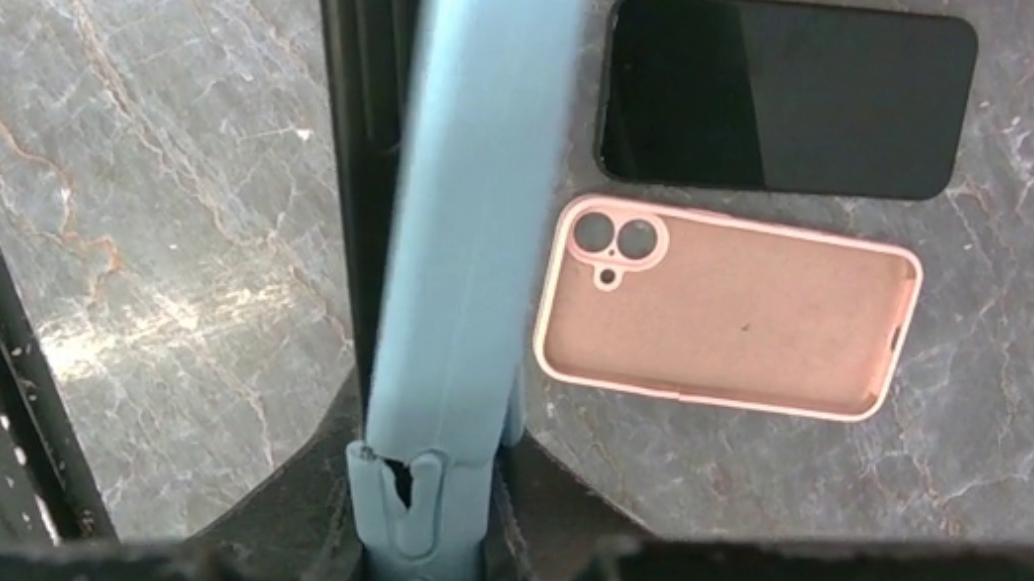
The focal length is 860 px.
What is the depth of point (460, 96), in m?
0.06
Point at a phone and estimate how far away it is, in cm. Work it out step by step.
Location: (765, 94)
Edge pixels: (602, 82), (963, 114)
Size in the image = √((963 - 602)² + (114 - 82)²) = 362 px
True size ≈ 14.6 cm
Depth = focal length · true size / size in the image = 860 · 14.6 / 362 = 34.7 cm
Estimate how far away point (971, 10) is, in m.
0.33
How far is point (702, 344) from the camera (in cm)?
35.2
